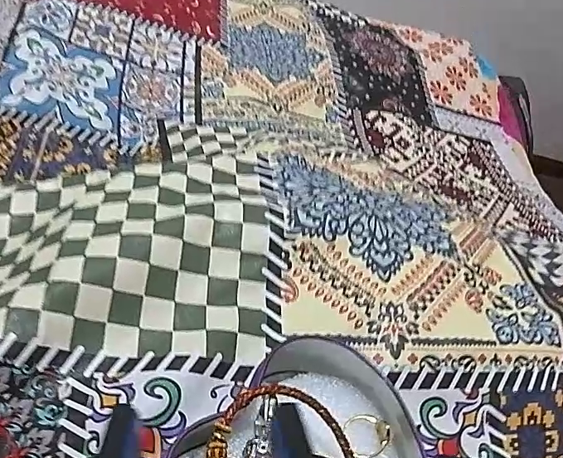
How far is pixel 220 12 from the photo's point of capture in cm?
63.7

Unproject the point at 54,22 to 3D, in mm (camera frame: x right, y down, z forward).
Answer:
(-236, -232, 483)

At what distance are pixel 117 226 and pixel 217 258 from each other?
2.01 inches

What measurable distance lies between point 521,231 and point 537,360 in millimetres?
281

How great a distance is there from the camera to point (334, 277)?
0.846 feet

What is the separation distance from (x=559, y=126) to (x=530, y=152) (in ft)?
1.417

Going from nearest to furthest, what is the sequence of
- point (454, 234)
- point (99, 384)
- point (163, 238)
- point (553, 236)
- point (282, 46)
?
1. point (99, 384)
2. point (163, 238)
3. point (454, 234)
4. point (553, 236)
5. point (282, 46)

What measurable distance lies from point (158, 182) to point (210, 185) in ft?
0.096

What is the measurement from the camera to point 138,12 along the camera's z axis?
55.9cm

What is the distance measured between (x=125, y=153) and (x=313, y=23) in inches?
14.66

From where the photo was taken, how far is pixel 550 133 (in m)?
1.810

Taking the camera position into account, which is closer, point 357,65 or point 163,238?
point 163,238

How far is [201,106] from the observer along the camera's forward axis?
0.526 metres

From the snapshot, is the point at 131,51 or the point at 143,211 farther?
the point at 131,51

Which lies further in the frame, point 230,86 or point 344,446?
point 230,86

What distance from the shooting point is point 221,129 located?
46.3 cm

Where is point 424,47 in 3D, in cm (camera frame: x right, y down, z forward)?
(23.1, -28.7, 74.9)

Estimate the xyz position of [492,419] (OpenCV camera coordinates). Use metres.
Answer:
(0.112, 0.093, 0.233)

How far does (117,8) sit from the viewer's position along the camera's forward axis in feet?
1.789

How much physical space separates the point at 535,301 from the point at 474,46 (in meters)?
1.497

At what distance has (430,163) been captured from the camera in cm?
58.7

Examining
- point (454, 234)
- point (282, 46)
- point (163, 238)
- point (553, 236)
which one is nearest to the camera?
point (163, 238)

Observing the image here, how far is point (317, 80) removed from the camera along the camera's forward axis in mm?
611
